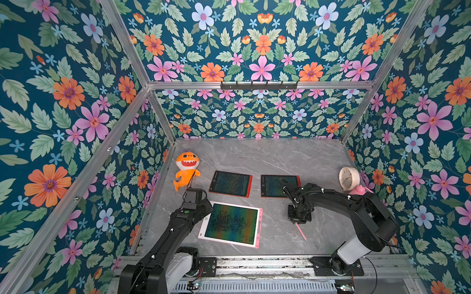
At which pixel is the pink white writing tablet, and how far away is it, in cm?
(240, 224), 86.6 cm
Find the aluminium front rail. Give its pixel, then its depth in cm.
(228, 266), 76.7 cm
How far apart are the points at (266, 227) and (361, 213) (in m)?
0.491
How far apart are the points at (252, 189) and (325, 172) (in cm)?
44.8
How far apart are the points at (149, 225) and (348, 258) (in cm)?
88.0
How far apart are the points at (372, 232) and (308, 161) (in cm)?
67.9
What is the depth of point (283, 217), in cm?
89.8
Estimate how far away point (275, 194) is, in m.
0.969
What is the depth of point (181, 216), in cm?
60.2
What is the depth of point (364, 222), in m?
0.456
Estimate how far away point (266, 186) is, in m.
0.996
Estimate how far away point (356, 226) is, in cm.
47.7
